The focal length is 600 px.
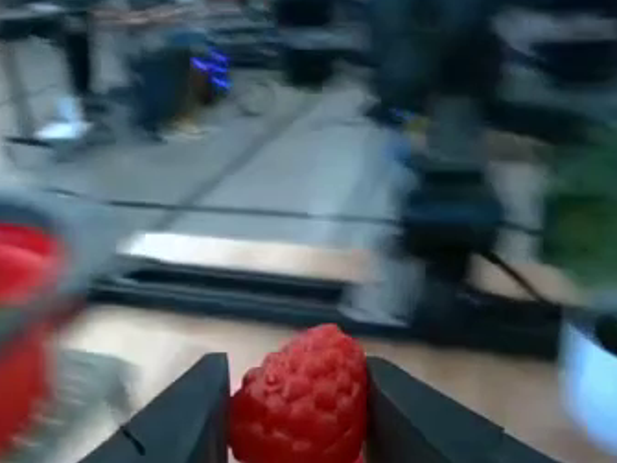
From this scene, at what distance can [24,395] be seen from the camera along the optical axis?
23.6cm

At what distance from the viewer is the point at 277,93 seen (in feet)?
17.10

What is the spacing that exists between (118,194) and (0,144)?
1556 mm

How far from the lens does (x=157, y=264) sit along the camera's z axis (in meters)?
0.68

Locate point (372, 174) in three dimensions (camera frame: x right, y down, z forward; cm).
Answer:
(34.6, -31.3, 344.4)

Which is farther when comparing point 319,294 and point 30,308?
point 319,294

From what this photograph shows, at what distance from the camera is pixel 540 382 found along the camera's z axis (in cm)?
48.8

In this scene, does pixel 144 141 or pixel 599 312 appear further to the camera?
pixel 144 141

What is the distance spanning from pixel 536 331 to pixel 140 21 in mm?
4691

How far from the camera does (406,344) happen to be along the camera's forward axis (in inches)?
21.34

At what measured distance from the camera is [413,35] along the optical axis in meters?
0.32

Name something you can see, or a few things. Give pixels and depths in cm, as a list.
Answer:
- red raspberry (297, 408): 9.2 cm

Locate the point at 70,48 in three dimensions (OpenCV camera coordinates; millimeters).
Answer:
(-1564, -1196, 3841)

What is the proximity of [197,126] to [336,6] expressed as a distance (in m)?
4.19

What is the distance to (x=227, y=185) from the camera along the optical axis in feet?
11.13

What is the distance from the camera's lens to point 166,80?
4.17 metres

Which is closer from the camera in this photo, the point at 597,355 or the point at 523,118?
the point at 523,118
